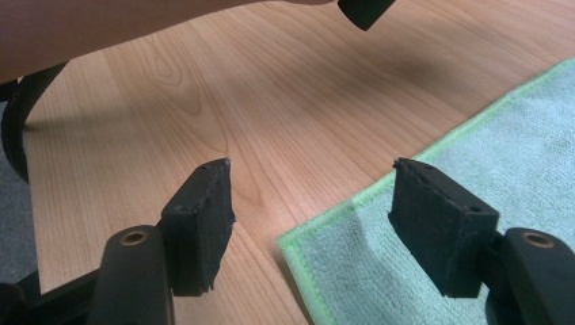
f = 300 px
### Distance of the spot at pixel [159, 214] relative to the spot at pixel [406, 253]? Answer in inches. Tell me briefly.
Looks like 4.6 inches.

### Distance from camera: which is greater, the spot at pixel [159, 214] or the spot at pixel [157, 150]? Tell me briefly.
It would be the spot at pixel [157, 150].

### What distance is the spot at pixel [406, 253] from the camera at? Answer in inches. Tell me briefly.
Approximately 5.0 inches.

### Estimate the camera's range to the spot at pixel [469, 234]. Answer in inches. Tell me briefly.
Roughly 2.6 inches.

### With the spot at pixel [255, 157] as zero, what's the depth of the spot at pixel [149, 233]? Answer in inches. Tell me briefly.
Depth difference is -3.9 inches.

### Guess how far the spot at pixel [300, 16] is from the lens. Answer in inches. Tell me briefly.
About 10.2 inches.

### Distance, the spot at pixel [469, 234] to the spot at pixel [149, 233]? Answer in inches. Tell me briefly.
About 2.9 inches.

